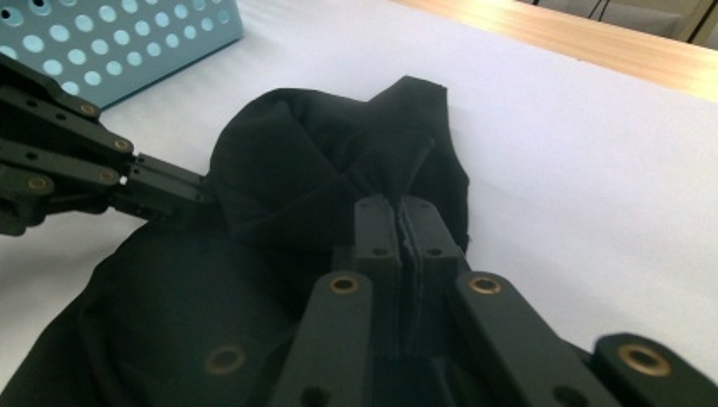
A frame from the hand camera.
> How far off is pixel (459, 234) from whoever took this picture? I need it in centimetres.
16.7 cm
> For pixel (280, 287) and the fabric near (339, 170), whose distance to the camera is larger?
The fabric near (339, 170)
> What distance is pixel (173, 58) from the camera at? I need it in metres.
0.275 m
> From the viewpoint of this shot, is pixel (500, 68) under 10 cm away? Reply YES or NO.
NO
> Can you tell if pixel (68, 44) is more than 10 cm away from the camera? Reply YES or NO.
YES
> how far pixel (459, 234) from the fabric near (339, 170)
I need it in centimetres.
6.6 cm
